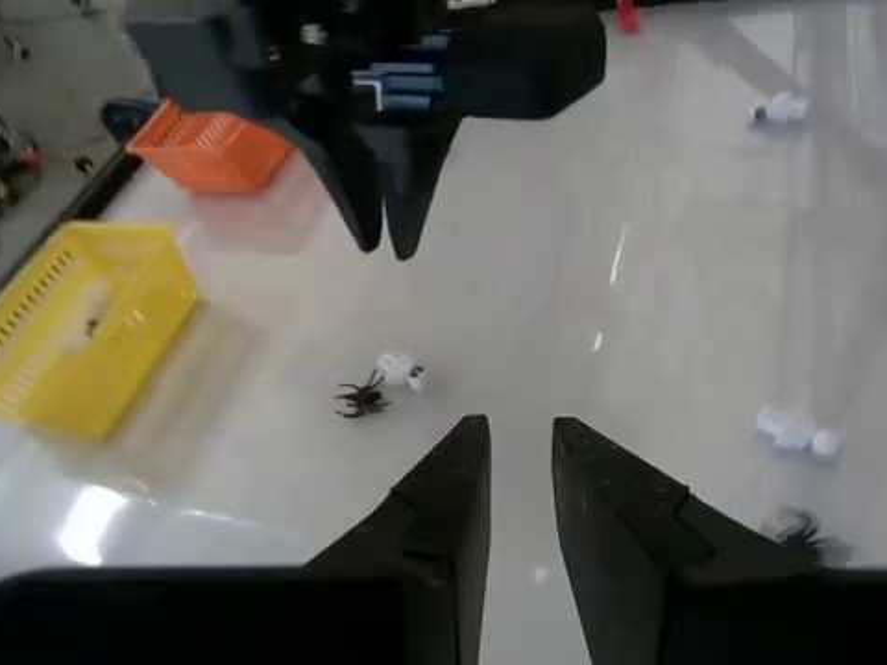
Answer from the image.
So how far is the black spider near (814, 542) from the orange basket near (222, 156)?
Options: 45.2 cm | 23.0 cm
45.2 cm
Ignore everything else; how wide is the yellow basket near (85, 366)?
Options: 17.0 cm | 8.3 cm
17.0 cm
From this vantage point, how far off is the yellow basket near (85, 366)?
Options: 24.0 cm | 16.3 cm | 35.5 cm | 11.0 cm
35.5 cm
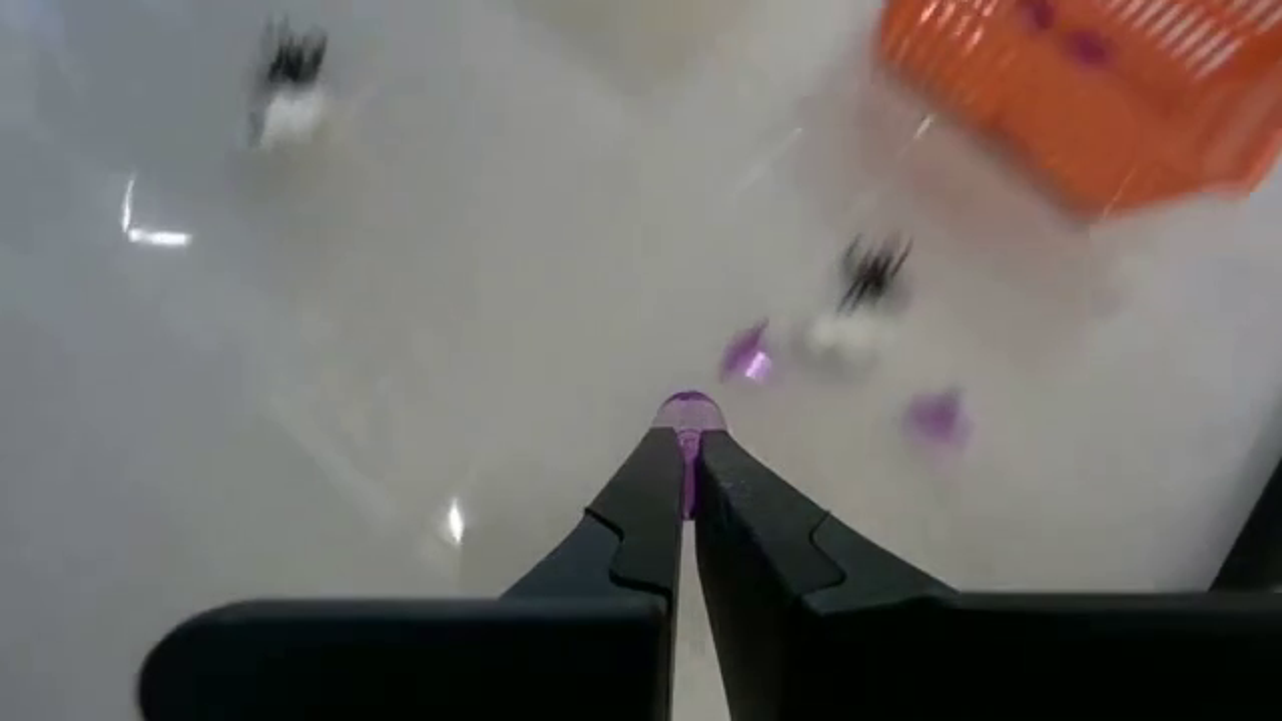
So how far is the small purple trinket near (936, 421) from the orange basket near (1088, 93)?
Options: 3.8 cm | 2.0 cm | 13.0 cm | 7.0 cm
13.0 cm
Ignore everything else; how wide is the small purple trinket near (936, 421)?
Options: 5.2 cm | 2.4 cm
2.4 cm
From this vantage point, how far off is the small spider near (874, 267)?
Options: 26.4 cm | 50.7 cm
26.4 cm
